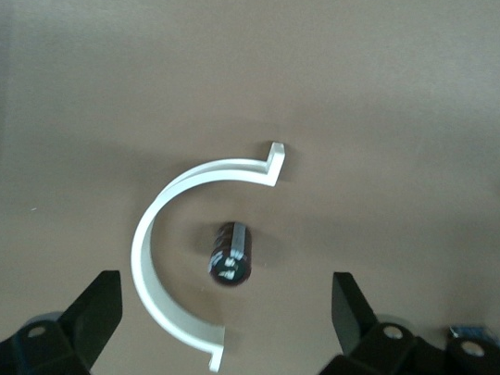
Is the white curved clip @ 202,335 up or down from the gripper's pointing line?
You'd move down.
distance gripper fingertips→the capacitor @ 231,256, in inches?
3.1 inches away.
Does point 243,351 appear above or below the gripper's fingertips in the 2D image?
In the 2D image, point 243,351 is below the gripper's fingertips.
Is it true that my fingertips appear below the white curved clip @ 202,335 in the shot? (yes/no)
No.
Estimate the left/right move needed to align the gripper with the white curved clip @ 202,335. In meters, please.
0.029 meters to the left.
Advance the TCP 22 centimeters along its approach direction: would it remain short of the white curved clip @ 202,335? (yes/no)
No.
